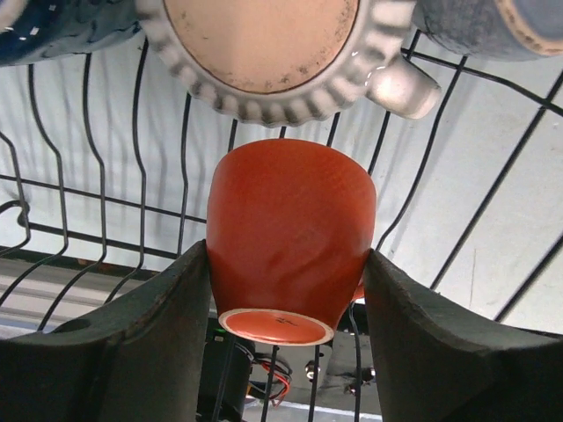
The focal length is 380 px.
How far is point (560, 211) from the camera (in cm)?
25.9
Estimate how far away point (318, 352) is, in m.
0.342
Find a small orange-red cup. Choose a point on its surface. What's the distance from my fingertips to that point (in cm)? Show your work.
Where the fingertips would meet: pixel (294, 257), depth ≈ 14.9 cm
Small orange-red cup: pixel (292, 198), depth ≈ 11.7 cm
Forward = object depth − fingertip depth = 11.7 − 14.9 = -3.2 cm
Right of the fingertips ≈ 0.0 cm
Down from the fingertips ≈ -2.2 cm
Straight-line distance = √(forward² + right² + down²) = √((-3.2)² + 0.0² + (-2.2)²) = 3.9 cm
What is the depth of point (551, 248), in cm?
27.6
